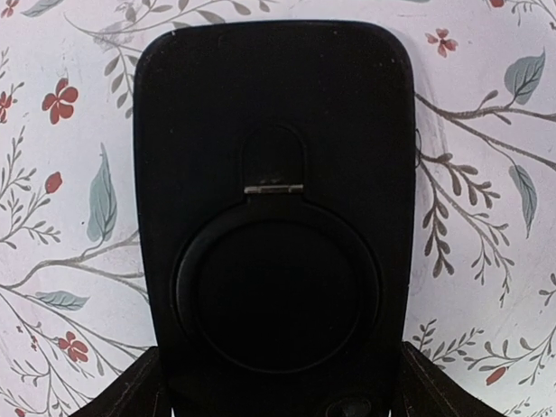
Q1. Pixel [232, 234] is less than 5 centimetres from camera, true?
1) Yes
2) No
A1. 2

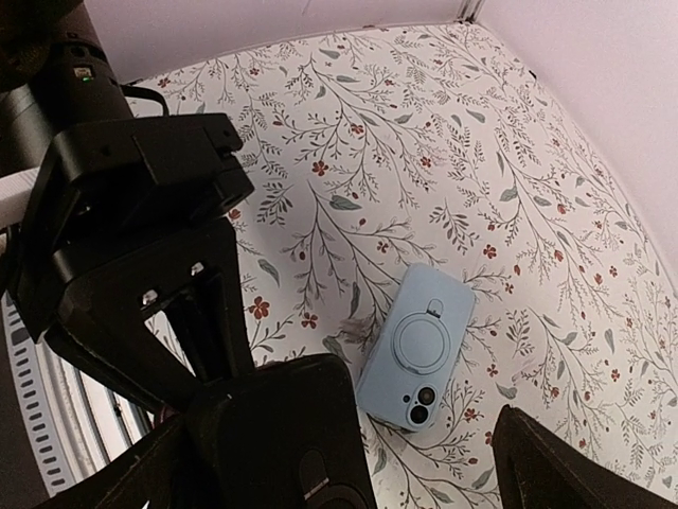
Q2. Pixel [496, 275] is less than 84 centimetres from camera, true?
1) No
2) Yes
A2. 2

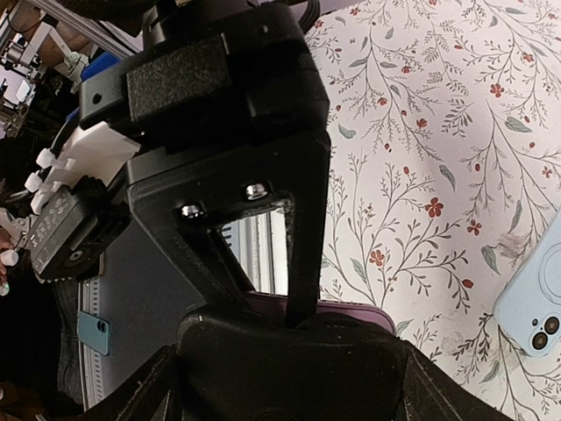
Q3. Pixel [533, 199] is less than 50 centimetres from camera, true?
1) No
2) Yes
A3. 2

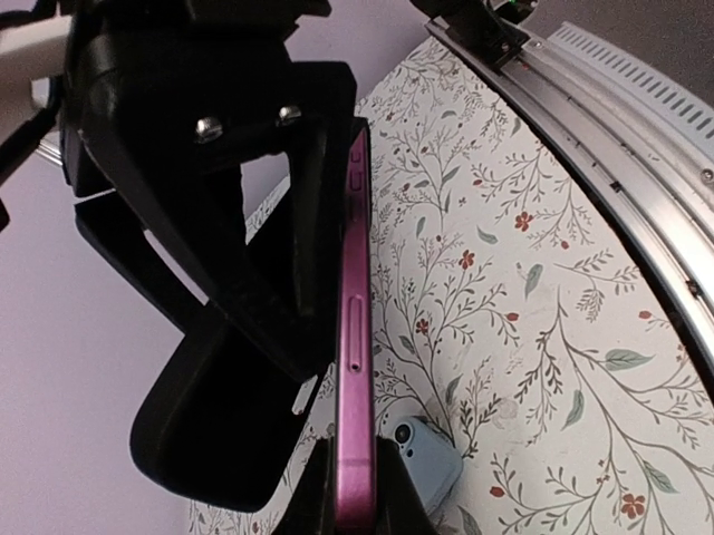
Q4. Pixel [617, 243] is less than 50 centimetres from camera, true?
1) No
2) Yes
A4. 2

